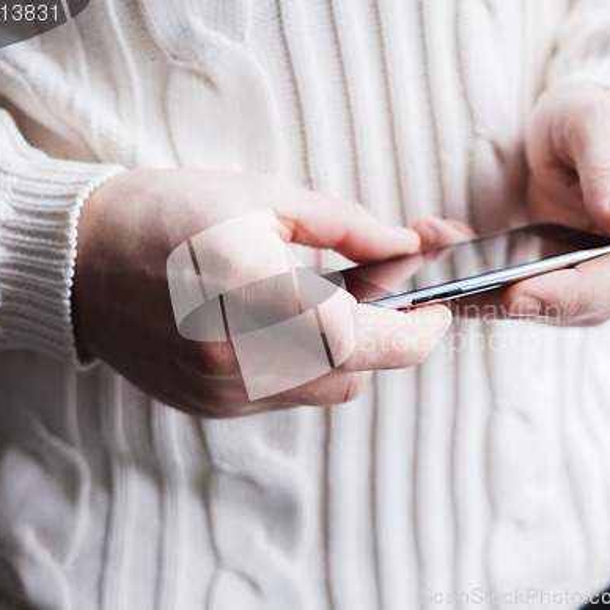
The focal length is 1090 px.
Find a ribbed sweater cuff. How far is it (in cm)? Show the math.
Location: (43, 252)
Endpoints: (30, 348), (57, 159)
Apparent span = √((57 − 30)² + (348 − 159)²) = 191 px
Real span ≈ 8.1 cm
Depth = focal length × real span / apparent span = 1090 × 8.1 / 191 = 46.2 cm
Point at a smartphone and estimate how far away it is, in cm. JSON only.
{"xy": [472, 266], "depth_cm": 48.7}
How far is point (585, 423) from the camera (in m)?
0.605
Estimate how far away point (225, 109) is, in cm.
50.0
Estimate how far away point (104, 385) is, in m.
0.519
